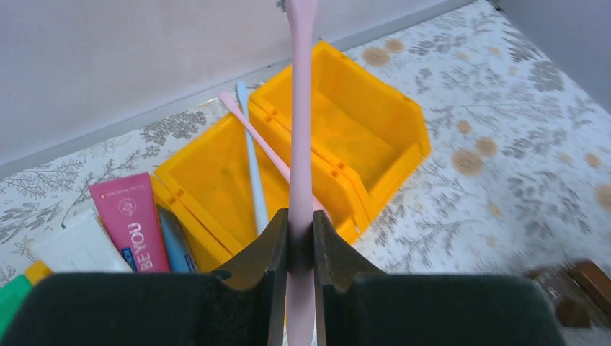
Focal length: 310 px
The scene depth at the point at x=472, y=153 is 40.5 centimeters.
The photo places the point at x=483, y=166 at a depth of 39.8 centimeters.
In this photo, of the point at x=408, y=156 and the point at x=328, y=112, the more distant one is the point at x=328, y=112.
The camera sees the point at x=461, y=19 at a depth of 51.5 centimeters.
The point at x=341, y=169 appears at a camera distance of 29.6 centimeters.
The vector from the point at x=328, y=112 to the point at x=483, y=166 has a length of 21.4 centimeters.
